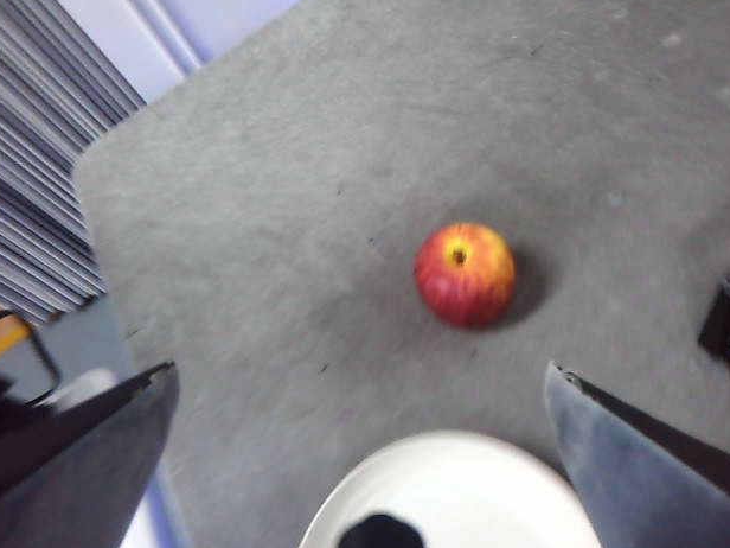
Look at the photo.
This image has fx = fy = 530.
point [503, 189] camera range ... 45.9 cm
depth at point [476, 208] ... 45.9 cm
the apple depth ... 36.3 cm
